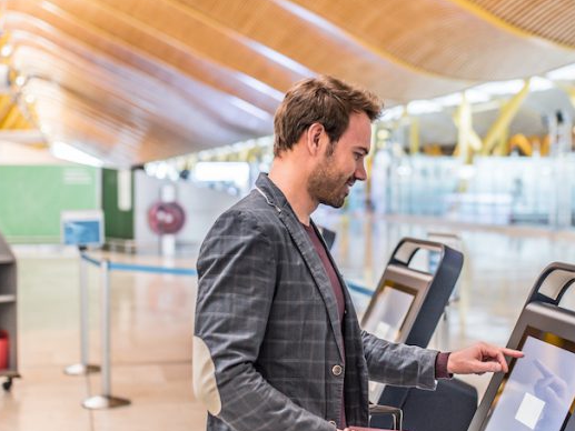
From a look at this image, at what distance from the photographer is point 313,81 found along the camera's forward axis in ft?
6.83

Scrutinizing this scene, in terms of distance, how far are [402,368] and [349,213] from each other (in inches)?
1872

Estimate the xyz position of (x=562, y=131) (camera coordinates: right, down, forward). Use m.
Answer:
(9.37, -2.87, 32.78)

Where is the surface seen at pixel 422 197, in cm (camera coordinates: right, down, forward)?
(611, -83, 4393)

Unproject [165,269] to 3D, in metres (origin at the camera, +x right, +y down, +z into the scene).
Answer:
(-0.89, 0.39, 7.18)

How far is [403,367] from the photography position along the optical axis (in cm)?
247

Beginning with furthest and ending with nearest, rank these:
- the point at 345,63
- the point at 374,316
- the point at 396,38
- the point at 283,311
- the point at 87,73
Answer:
1. the point at 87,73
2. the point at 345,63
3. the point at 396,38
4. the point at 374,316
5. the point at 283,311

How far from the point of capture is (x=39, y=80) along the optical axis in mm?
75966

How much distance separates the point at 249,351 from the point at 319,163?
0.44 metres

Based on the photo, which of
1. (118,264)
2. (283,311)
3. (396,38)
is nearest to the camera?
(283,311)

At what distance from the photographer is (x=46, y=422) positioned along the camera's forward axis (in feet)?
21.7

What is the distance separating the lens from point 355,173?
2.16 metres

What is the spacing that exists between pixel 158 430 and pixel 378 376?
4.13 metres

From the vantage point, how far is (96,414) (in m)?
6.83

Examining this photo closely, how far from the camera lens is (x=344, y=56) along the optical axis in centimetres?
3480

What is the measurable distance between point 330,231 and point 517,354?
3.35ft

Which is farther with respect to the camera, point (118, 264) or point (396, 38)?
point (396, 38)

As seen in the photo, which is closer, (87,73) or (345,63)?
(345,63)

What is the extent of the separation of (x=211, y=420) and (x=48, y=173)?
20.6 meters

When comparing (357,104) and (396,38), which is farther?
(396,38)

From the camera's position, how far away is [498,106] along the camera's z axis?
157 ft

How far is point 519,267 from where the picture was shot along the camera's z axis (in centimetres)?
1798

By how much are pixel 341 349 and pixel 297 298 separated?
0.57 ft
